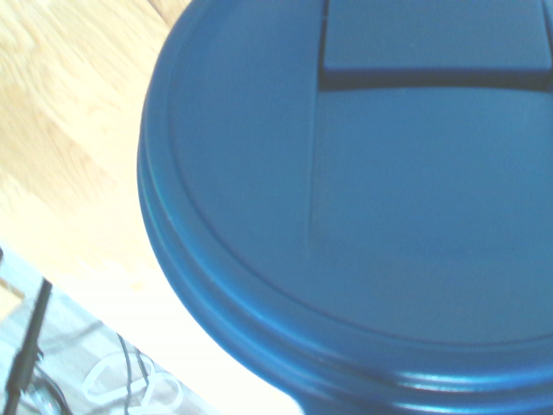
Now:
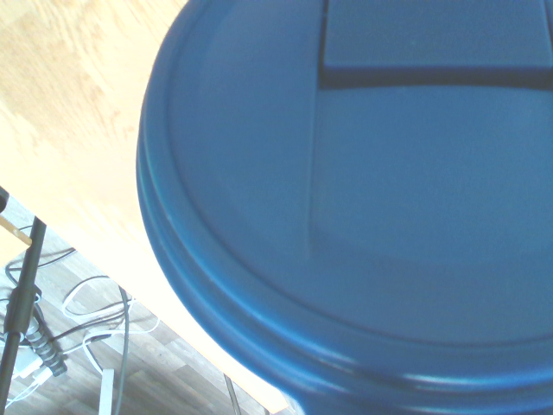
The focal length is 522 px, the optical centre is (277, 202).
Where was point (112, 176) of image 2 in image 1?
[77, 208]
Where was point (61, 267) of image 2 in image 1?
[80, 348]
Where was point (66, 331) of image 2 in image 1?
[88, 412]
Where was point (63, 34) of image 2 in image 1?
[16, 77]
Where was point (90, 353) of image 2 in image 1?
out of view
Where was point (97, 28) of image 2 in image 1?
[45, 69]
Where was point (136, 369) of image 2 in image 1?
out of view
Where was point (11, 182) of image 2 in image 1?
out of view
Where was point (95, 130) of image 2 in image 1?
[55, 164]
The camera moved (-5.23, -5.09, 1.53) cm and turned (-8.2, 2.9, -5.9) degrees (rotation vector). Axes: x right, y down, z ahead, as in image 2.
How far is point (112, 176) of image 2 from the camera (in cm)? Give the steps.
Same point in image 1: (77, 208)
Lens distortion: small
Corrected for the turn = (77, 208) rotated by (8.2, -2.9, 5.9) degrees = (48, 110)
Disparity in y = 110 - 176 = -66 px
Pixels from centre = 110 - 202 = -92 px
Depth = (focal length × move down - pixels from centre × move ahead) / disparity = (522 × (-5.09) - (-92) × 1.53) / (-66) = (-2656.98 - (-140.76)) / (-66) = -2516.22 / (-66) = 38.1 cm
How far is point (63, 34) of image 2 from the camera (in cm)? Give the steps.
Same point in image 1: (16, 77)
Lens distortion: small
Corrected for the turn = (16, 77) rotated by (8.2, -2.9, 5.9) degrees = (-13, -40)
Disparity in x = -13 - 63 = -76 px
Pixels from centre = -13 - 277 = -290 px
Depth = (focal length × move right - pixels from centre × move ahead) / disparity = (522 × (-5.23) - (-290) × 1.53) / (-76) = (-2730.06 - (-443.7)) / (-76) = -2286.36 / (-76) = 30.1 cm
